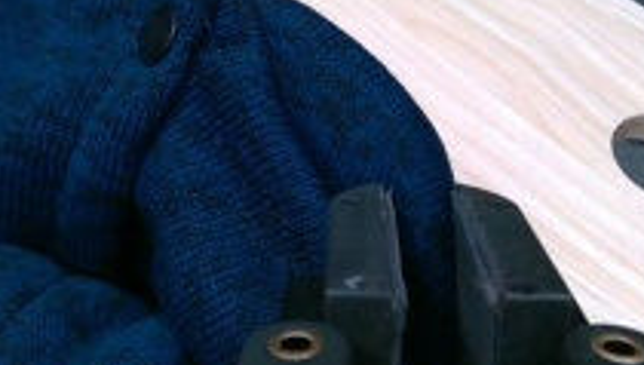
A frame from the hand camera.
As for the surface at (348, 274) and the surface at (173, 26), the farther away is the surface at (173, 26).
The distance between the lens and the surface at (176, 29) is 109 millimetres.
Looking through the camera, the surface at (553, 302) is about 71 millimetres away.
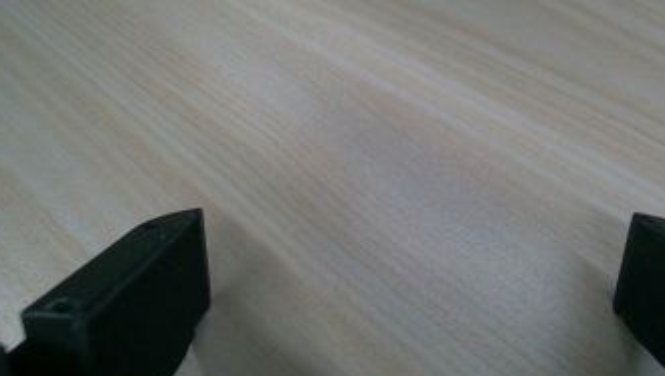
As for the surface at (180, 35) and the surface at (619, 288), the farther away is the surface at (180, 35).
The distance between the lens and the surface at (81, 126) is 130 millimetres.
Looking through the camera, the surface at (524, 374) is about 89 millimetres away.
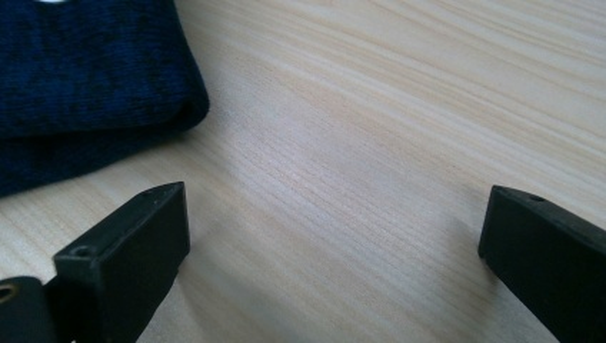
As for the surface at (365, 276) and the surface at (167, 193), the farther away is the surface at (365, 276).
The distance between the lens and the surface at (19, 96) is 102 millimetres.
Looking through the camera, the surface at (162, 205) is about 69 millimetres away.
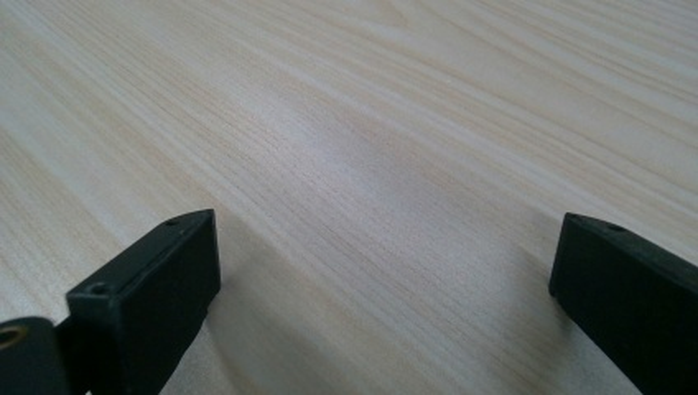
As for the surface at (249, 216) and the surface at (246, 68), the farther away is the surface at (246, 68).
The distance between the lens and the surface at (601, 338) is 72 millimetres.
Looking through the camera, the surface at (298, 46) is about 143 millimetres away.
